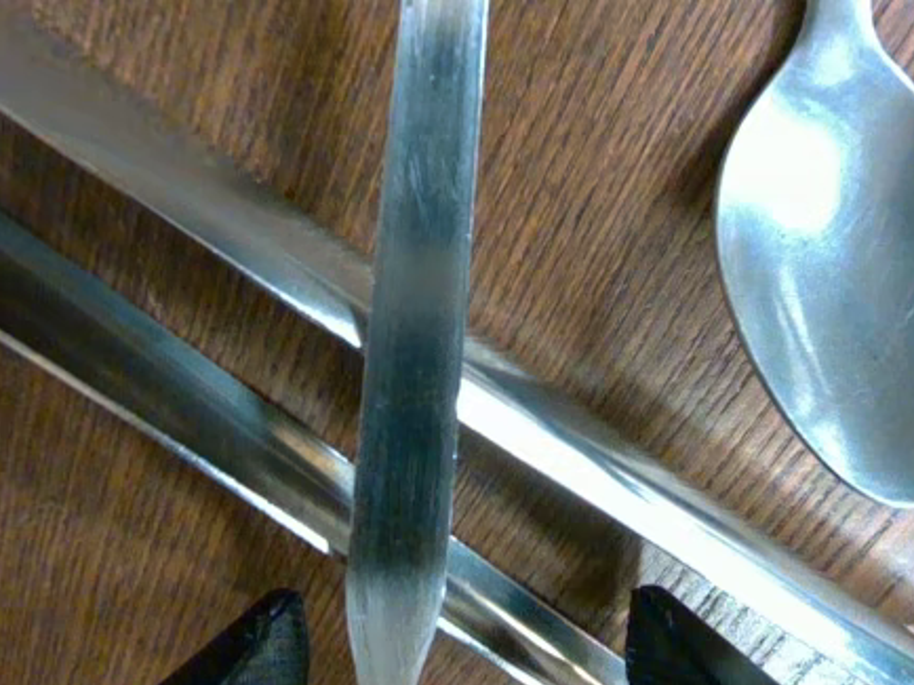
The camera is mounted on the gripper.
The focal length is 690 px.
Before grasping the small spoon @ <860, 230>, what lateral and vertical alignment move is needed, in millimeters? Answer in JSON. Count right and up as positive.

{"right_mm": 41, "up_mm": 55}

How far sideways, vertically and forward or back is the thin metal utensil @ <424, 230> from the tool tip, in millimeters? Answer in JSON. Count right and up and forward as positive.

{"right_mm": -3, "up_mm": 57, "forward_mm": -10}

Compute the depth of the small spoon @ <860, 230> in camera coordinates. Answer in millimeters. Answer in JSON.

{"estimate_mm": 70}

